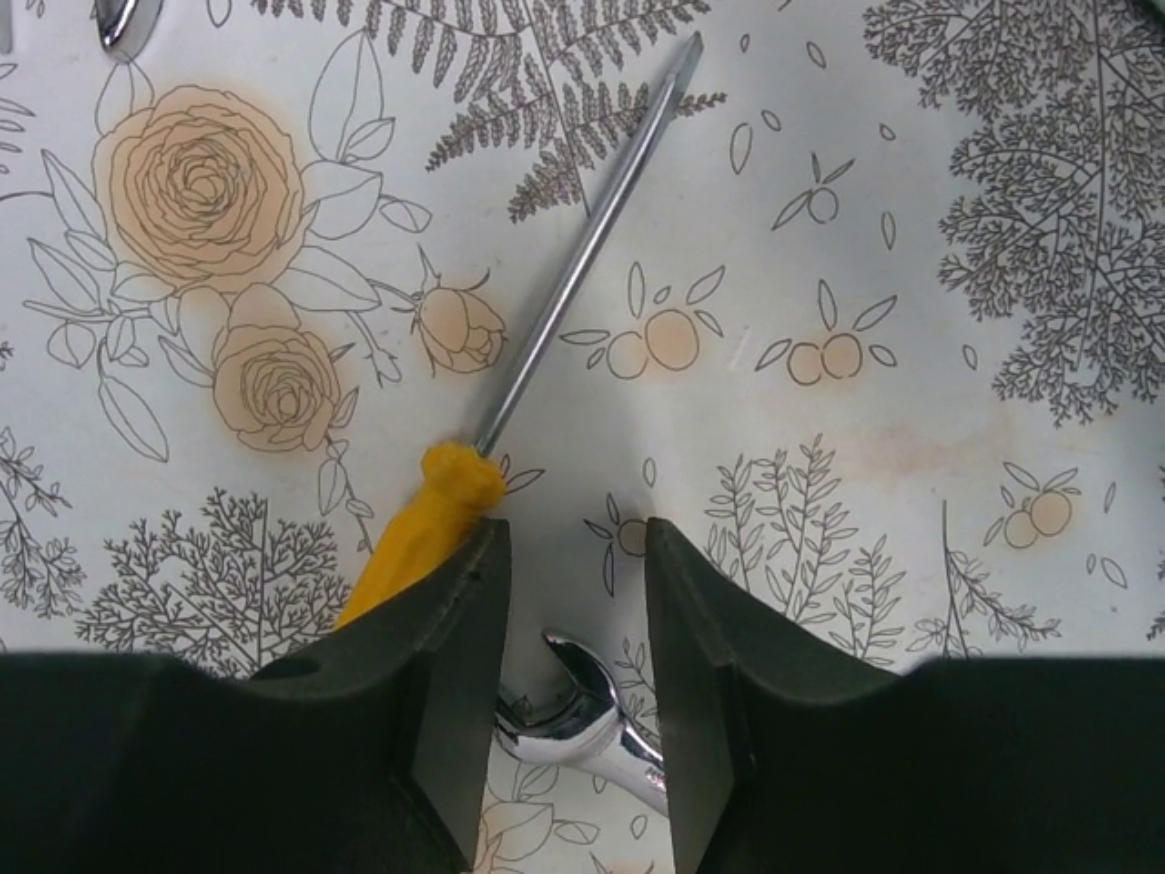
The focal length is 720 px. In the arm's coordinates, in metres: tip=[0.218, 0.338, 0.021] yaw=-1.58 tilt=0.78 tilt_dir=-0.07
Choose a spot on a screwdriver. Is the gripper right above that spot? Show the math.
Screwdriver: at (463, 483)
Where the gripper would land: (575, 531)
Error right in the image ≈ -0.023 m
Error up in the image ≈ 0.012 m
Image right, in the arm's axes = (cos(yaw), sin(yaw)) = (cos(-1.58), sin(-1.58)) = (-0.009, -1.000)
Image up, in the arm's axes = (-sin(yaw), cos(yaw)) = (1.000, -0.009)
Move = error right × image right + error up × image up = -0.023 × (-0.009, -1.000) + 0.012 × (1.000, -0.009) = (0.012, 0.023) m
New position = tip + move = (0.218, 0.338) + (0.012, 0.023) = (0.230, 0.361) m
Distance to move = √(0.012² + 0.023²) = 0.026 m
Lined up (within 0.02 m)? 0.026 ≥ 0.02, so no
